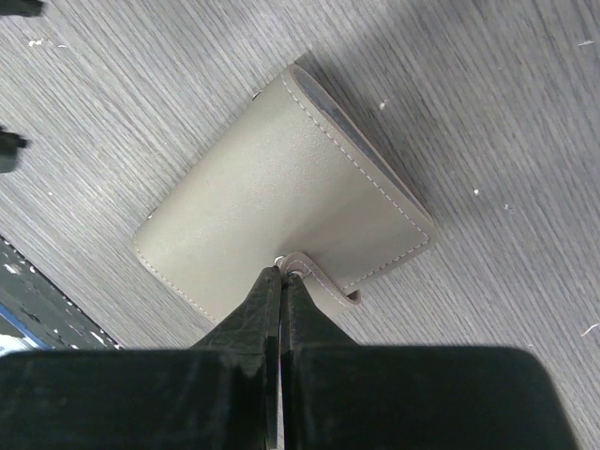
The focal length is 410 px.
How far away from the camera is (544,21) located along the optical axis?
0.111 m

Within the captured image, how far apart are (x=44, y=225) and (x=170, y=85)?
0.384 ft

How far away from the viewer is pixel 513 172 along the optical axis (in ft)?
0.443

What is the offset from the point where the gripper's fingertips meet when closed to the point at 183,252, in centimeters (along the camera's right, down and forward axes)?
(-4.0, -0.9, 1.4)

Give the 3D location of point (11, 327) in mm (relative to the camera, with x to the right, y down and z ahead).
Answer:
(-196, 70, 267)

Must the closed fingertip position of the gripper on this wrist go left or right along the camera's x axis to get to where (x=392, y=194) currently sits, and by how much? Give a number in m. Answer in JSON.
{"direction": "right", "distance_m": 0.036}

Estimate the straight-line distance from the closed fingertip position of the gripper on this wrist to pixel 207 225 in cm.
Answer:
3.5

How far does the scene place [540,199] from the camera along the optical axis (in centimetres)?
13.8

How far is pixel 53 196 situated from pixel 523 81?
20.2cm

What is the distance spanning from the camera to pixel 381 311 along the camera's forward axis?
18.3 cm

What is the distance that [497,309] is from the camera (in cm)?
16.7

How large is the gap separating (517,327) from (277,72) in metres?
0.140

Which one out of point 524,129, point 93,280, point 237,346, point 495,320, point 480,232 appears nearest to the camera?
point 237,346

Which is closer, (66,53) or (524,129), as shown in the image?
(524,129)

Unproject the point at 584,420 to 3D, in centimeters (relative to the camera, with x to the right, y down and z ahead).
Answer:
(13.3, 9.1, 19.0)

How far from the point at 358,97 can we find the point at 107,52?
9.3cm

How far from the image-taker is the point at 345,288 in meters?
0.151

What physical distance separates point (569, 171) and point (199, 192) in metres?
0.124

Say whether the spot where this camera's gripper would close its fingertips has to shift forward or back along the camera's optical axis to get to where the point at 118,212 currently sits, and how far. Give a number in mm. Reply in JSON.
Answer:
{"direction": "forward", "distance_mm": 40}

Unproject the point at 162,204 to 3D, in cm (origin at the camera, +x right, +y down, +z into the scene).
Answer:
(-5.6, -0.8, 16.3)

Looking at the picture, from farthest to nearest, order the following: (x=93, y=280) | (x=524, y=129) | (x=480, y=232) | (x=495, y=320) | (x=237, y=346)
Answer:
(x=93, y=280) → (x=495, y=320) → (x=480, y=232) → (x=524, y=129) → (x=237, y=346)

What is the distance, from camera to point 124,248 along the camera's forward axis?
0.663ft

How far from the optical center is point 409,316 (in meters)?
0.181

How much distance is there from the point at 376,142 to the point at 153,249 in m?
0.099

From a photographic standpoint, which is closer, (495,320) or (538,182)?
(538,182)

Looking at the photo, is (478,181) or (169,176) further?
(169,176)

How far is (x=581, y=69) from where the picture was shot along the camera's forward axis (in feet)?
0.378
